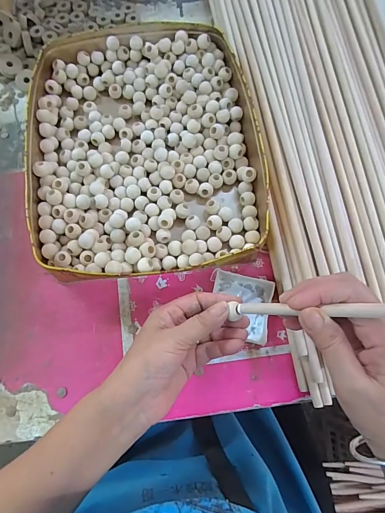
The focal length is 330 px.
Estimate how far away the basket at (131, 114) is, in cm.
46.0
